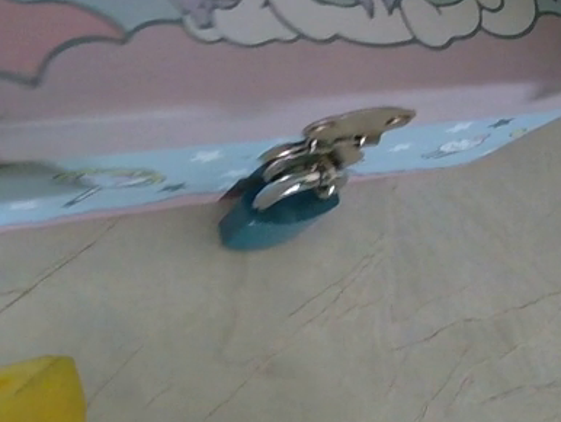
8.1 cm — is the padlock at column 278, row 214 closer than that to the camera? Write 1 for yes and 0 for no.
Answer: 0
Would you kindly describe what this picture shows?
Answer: The picture shows part of a pink and light blue decorated case with a metal latch and a teal padlock, resting on a pale, veined surface with a yellow object in the lower left corner.
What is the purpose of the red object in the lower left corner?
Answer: The object in the lower left corner is yellow rather than red, and its purpose is not evident from the photo.
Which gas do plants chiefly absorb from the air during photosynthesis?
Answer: Carbon dioxide.
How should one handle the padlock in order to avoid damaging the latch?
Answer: It should be held steady by its body and unlocked with its key or code, rather than being pulled forcefully against the latch.
Measure how far pixel column 557, row 204 and the padlock at column 278, row 214 are from each other.
Answer: 12.0 cm
What's the distance from my viewpoint to the tin at column 38, row 66?
Answer: 7.6 cm
